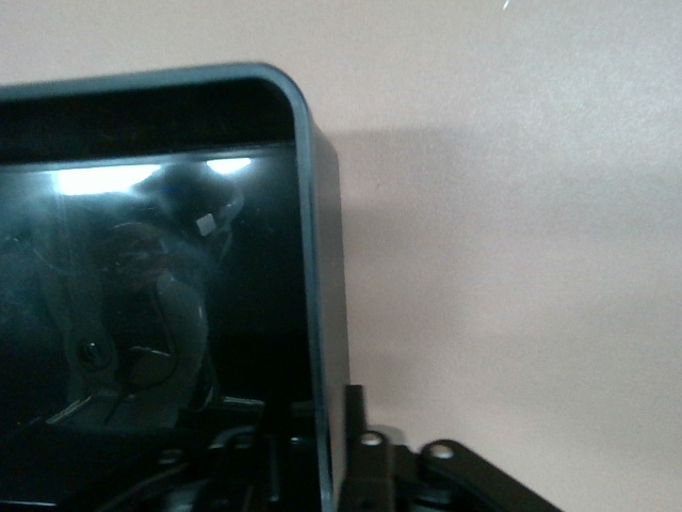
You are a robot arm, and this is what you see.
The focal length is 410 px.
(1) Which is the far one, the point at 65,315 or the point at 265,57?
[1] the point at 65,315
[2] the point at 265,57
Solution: 1
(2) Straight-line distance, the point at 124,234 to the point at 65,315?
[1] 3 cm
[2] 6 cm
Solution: 2
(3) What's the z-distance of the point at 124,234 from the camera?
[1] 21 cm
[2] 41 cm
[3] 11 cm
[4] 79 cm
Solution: 1
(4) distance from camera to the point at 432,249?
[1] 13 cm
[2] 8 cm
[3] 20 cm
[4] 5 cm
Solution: 3
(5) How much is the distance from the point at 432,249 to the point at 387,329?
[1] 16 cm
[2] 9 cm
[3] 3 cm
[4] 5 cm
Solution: 4
